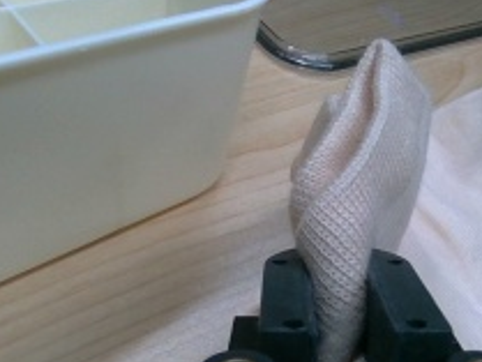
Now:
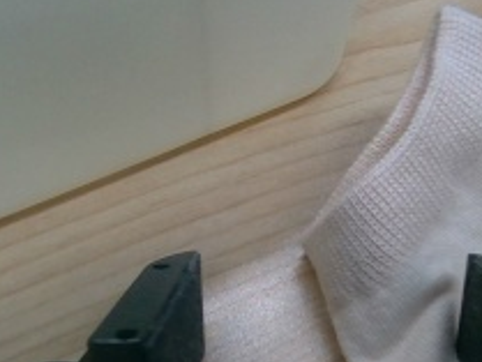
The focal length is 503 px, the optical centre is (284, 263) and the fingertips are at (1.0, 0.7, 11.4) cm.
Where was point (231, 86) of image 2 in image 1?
[138, 194]
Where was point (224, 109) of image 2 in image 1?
[133, 208]
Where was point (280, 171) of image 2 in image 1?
[179, 255]
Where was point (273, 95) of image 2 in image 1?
[171, 196]
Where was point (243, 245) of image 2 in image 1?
[150, 316]
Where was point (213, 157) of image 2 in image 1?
[123, 246]
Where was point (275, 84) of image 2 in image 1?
[172, 189]
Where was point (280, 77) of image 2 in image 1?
[176, 184]
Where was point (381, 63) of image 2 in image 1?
[257, 164]
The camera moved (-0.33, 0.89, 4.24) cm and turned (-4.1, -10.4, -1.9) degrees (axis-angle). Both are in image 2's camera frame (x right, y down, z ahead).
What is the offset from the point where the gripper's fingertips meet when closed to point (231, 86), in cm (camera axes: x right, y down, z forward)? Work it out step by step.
Same point in image 1: (138, 194)
Lens distortion: small
Without the rotation = (138, 194) rotated by (4.1, 10.4, 1.9) degrees = (235, 157)
Disparity in y = 157 - 86 = 71 px
Pixels from centre = 157 - 263 = -106 px
Depth = (focal length × move down - pixels from centre × move ahead) / disparity = (503 × 0.89 - (-106) × 4.24) / 71 = (447.67 - (-449.44)) / 71 = 897.11 / 71 = 12.6 cm
Right of the camera = (x - centre x) × depth / focal length = (231 - 284) × 12.6 / 503 = -1.3 cm
Down from the camera = (y - centre y) × depth / focal length = (86 - 263) × 12.6 / 503 = -4.4 cm
Offset = (right, down, depth) - fingertips = (-1.3, -4.4, 12.6) - (1.0, 0.7, 11.4) = (-2.3, -5.1, 1.2) cm
Between the fingers? no
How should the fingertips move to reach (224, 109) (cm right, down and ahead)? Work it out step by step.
Same point in image 1: (133, 208)
Lens distortion: small
Without the rotation = (133, 208) rotated by (4.1, 10.4, 1.9) degrees = (230, 170)
Disparity in y = 170 - 109 = 61 px
Pixels from centre = 170 - 263 = -93 px
Depth = (focal length × move down - pixels from centre × move ahead) / disparity = (503 × 0.89 - (-93) × 4.24) / 61 = (447.67 - (-394.32)) / 61 = 841.99 / 61 = 13.8 cm
Right of the camera = (x - centre x) × depth / focal length = (224 - 284) × 13.8 / 503 = -1.6 cm
Down from the camera = (y - centre y) × depth / focal length = (109 - 263) × 13.8 / 503 = -4.2 cm
Offset = (right, down, depth) - fingertips = (-1.6, -4.2, 13.8) - (1.0, 0.7, 11.4) = (-2.6, -4.9, 2.4) cm
Between the fingers? no
